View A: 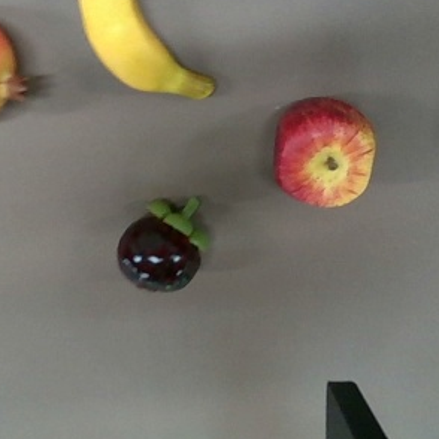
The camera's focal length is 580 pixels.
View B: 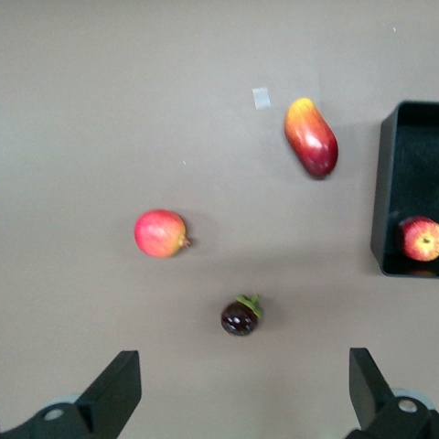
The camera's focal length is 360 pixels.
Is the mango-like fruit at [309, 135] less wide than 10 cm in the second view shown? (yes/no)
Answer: Yes.
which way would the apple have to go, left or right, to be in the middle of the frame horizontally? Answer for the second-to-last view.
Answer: Left.
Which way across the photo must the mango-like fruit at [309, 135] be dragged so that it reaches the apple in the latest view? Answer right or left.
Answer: Right.
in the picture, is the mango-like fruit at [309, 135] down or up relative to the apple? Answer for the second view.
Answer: Up.
